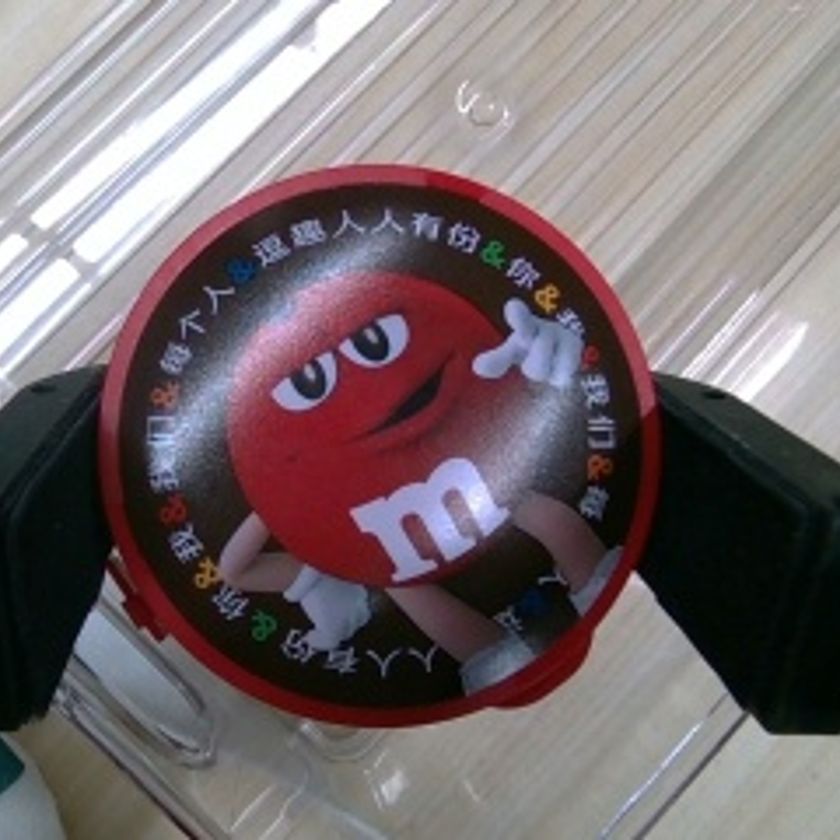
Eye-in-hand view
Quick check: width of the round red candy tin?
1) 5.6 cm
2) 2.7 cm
1
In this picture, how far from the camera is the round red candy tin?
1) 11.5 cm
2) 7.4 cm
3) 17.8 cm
2
